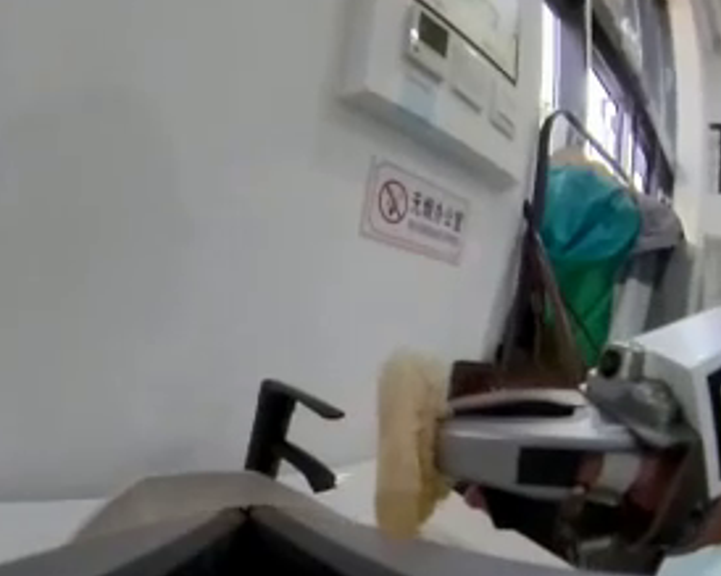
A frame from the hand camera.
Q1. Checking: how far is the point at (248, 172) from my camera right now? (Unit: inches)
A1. About 18 in.

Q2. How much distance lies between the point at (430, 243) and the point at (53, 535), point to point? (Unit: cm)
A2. About 67 cm.

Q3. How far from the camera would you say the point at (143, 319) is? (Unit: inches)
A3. About 15 in.

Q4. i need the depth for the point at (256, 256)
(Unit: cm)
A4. About 47 cm.

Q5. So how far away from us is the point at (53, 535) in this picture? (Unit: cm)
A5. About 27 cm.

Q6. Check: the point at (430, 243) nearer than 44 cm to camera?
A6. No.

